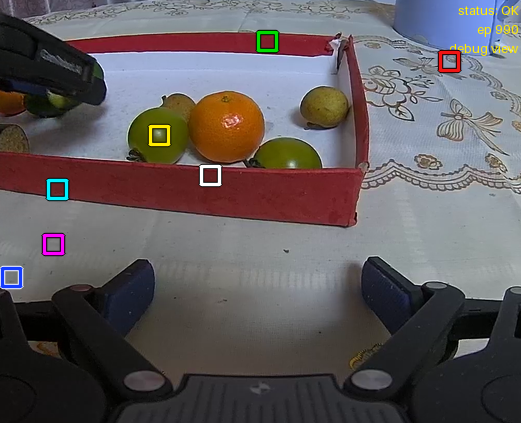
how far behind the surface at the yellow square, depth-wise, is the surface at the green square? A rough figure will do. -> 0.10 m
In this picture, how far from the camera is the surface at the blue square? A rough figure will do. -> 0.16 m
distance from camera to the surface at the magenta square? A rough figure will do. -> 0.17 m
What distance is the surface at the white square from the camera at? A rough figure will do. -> 0.17 m
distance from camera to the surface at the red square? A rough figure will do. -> 0.37 m
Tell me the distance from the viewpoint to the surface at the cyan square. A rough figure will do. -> 0.19 m
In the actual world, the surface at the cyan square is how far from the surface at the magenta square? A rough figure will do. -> 0.03 m
